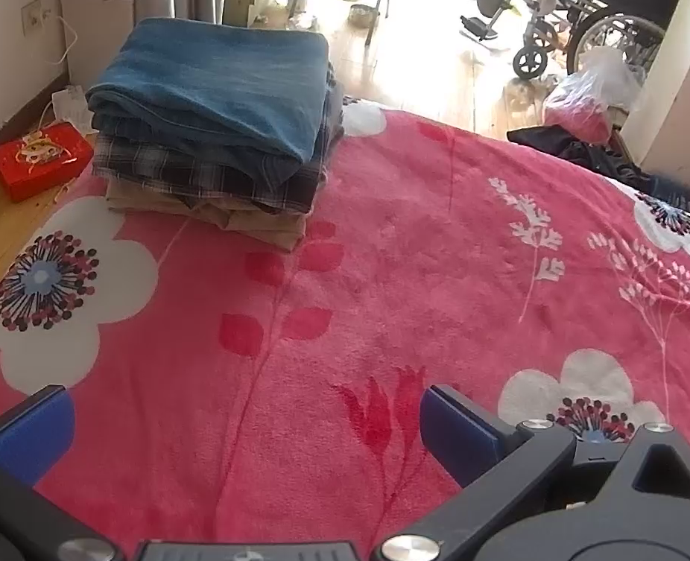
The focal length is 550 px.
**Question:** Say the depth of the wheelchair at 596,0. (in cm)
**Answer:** 176.6 cm

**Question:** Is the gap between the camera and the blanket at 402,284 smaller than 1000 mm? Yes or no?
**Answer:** yes

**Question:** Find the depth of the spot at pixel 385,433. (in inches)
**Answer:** 18.3 in

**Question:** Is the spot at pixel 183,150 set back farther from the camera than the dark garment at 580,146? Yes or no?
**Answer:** no

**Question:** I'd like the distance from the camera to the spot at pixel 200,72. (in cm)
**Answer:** 53.9 cm

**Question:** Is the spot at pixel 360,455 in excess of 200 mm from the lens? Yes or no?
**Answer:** yes

